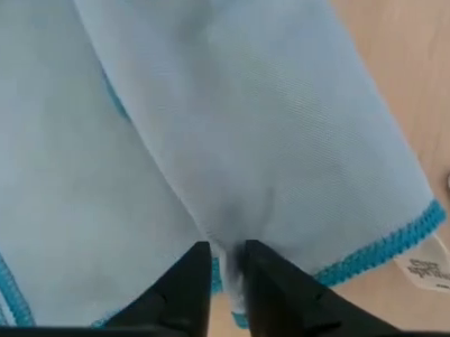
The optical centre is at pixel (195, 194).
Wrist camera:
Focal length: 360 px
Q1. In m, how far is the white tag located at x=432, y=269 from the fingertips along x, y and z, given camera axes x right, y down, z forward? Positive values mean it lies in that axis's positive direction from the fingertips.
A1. (0.074, 0.008, 0.018)

